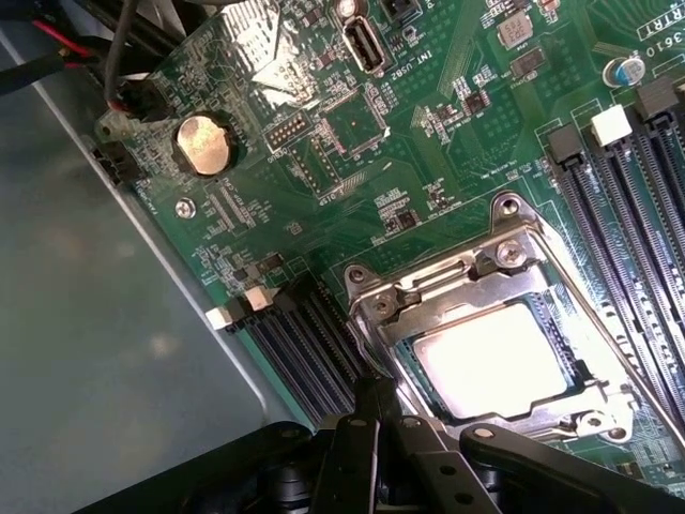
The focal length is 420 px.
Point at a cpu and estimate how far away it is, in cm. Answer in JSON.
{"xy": [495, 360], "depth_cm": 14.5}
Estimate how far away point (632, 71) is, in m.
0.103
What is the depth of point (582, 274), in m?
0.132
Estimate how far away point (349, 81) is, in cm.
12.9
